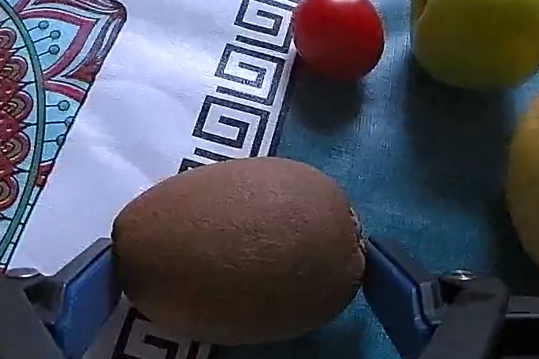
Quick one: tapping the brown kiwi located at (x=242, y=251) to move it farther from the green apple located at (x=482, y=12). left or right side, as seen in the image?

Right

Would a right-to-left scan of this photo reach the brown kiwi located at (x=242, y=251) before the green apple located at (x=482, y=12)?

No

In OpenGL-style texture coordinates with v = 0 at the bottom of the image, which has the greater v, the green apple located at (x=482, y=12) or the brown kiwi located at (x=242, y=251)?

The green apple

